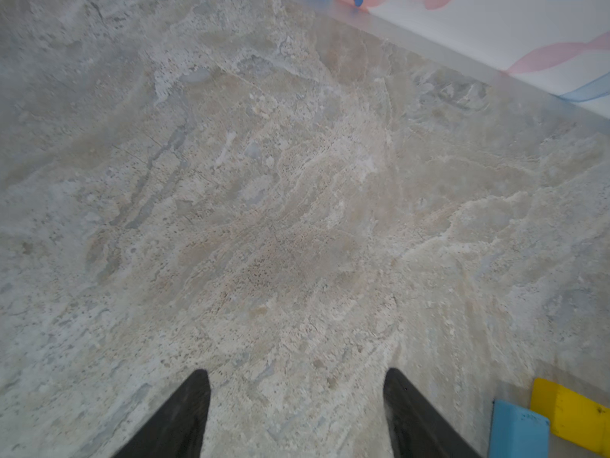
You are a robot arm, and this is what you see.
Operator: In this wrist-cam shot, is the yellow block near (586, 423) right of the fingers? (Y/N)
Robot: Y
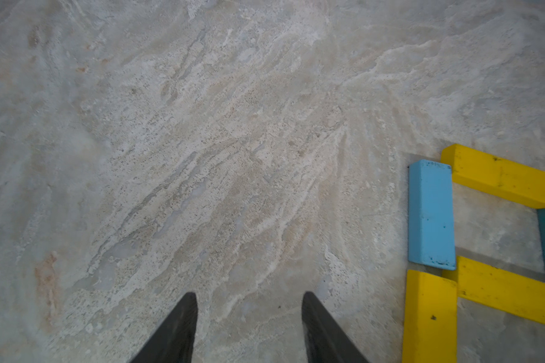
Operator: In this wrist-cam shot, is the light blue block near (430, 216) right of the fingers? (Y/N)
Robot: Y
